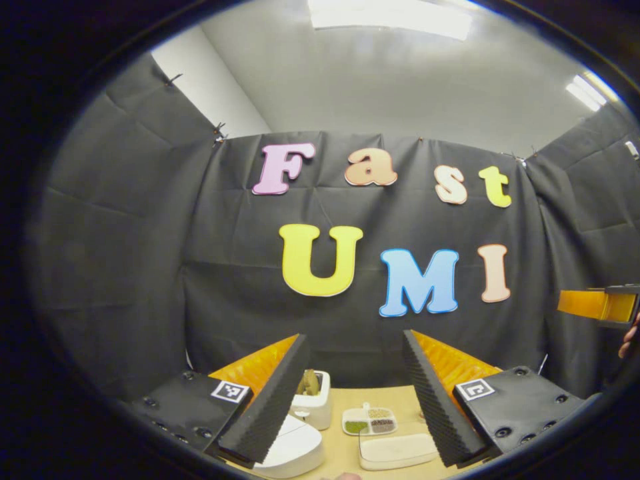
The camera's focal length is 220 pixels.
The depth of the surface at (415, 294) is 78 centimeters.
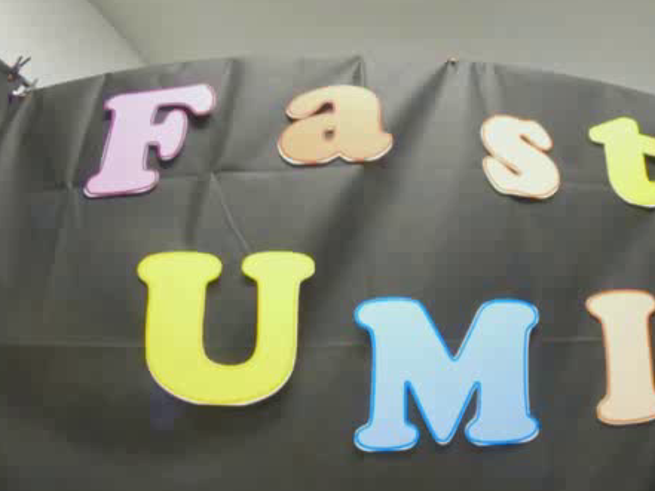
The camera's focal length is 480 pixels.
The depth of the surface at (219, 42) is 258 centimeters.
